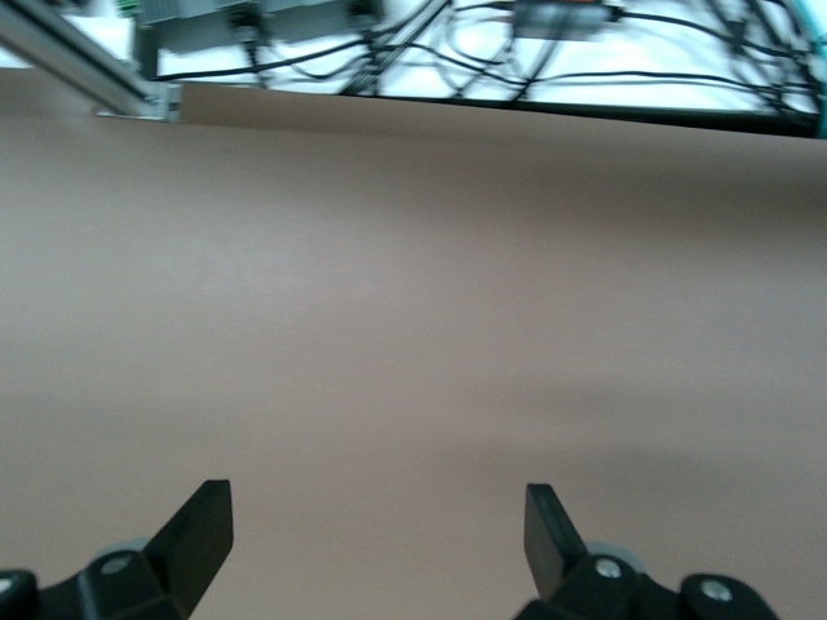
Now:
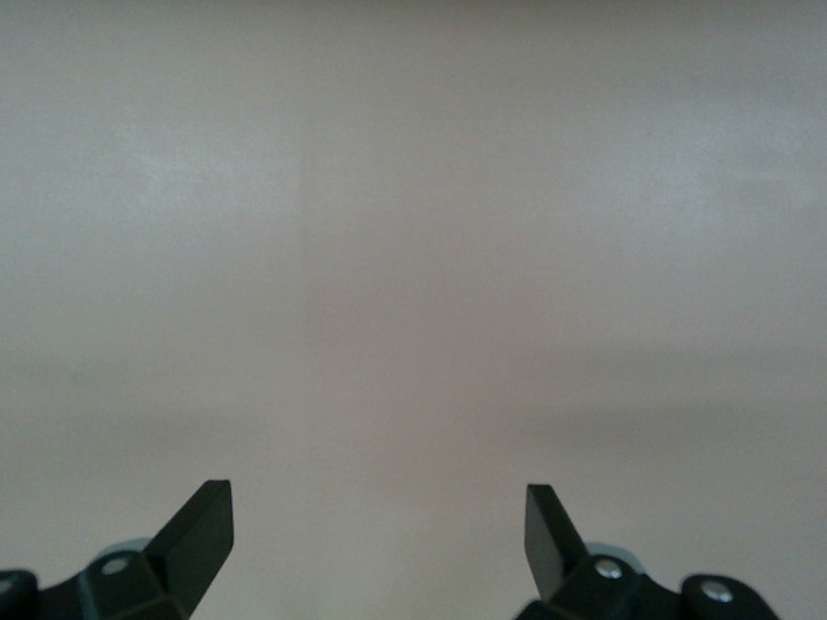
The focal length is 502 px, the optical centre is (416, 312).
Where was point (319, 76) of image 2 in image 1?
[543, 299]
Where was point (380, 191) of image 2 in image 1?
[597, 425]
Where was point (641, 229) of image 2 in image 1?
out of view
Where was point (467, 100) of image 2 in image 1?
[701, 337]
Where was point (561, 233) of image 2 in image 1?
[801, 490]
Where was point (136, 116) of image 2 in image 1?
[341, 321]
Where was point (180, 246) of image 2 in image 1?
[368, 460]
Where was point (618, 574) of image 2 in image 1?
on the gripper
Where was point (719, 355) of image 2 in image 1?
out of view
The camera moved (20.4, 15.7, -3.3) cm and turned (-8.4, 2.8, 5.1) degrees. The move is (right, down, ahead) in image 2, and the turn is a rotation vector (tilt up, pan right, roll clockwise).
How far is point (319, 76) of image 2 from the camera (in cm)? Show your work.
Same point in image 1: (543, 299)
Lens distortion: small
Corrected for the turn = (543, 299) rotated by (8.4, -2.8, -5.1) degrees = (514, 215)
Shift in x = 514 - 319 = 195 px
Pixels from centre = 514 - 416 = 98 px
Depth = (focal length · move right - pixels from centre · move ahead) / shift = (502 · 20.4 - 98 · (-3.3)) / 195 = (10240.8 - (-323.4)) / 195 = 10564.2 / 195 = 54.2 cm
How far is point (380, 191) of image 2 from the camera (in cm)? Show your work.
Same point in image 1: (597, 425)
Lens distortion: small
Corrected for the turn = (597, 425) rotated by (8.4, -2.8, -5.1) degrees = (572, 334)
Shift in x = 572 - 380 = 192 px
Pixels from centre = 572 - 416 = 156 px
Depth = (focal length · move right - pixels from centre · move ahead) / shift = (502 · 20.4 - 156 · (-3.3)) / 192 = (10240.8 - (-514.8)) / 192 = 10755.6 / 192 = 56.0 cm
